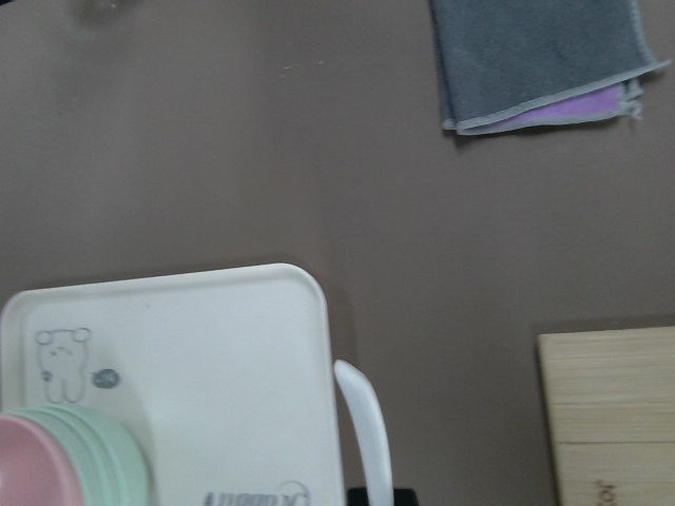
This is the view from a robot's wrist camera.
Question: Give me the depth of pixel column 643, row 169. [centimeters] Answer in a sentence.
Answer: Relative to the camera, pixel column 643, row 169 sits at a depth of 30.8 centimeters.

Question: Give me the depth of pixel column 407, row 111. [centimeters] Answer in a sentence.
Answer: Relative to the camera, pixel column 407, row 111 sits at a depth of 35.6 centimeters.

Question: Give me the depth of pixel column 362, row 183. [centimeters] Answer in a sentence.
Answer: Relative to the camera, pixel column 362, row 183 sits at a depth of 36.1 centimeters.

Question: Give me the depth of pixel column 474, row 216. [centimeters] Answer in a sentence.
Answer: Relative to the camera, pixel column 474, row 216 sits at a depth of 33.6 centimeters.

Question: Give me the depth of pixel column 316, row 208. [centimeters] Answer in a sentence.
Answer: Relative to the camera, pixel column 316, row 208 sits at a depth of 37.0 centimeters.

